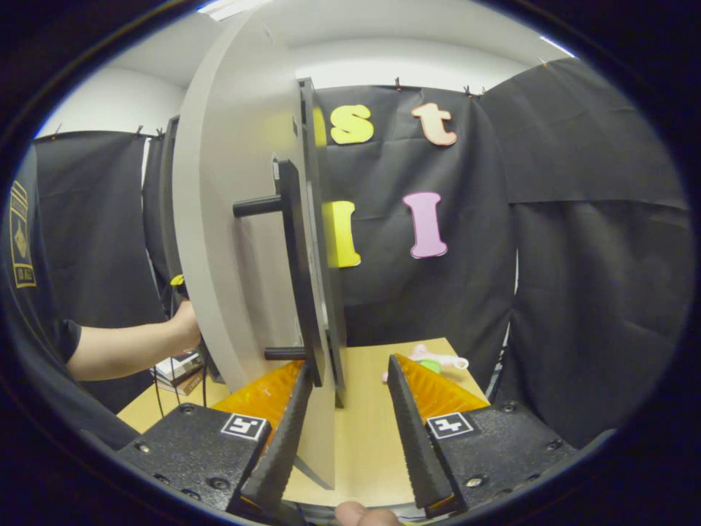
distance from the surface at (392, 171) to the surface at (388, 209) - 0.159 m
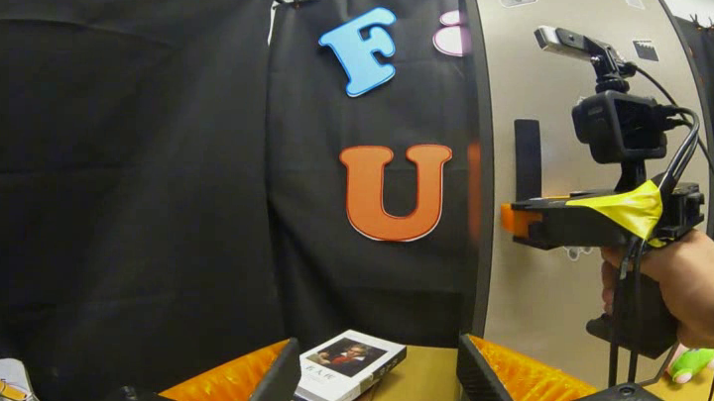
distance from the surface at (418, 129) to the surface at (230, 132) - 0.529 m
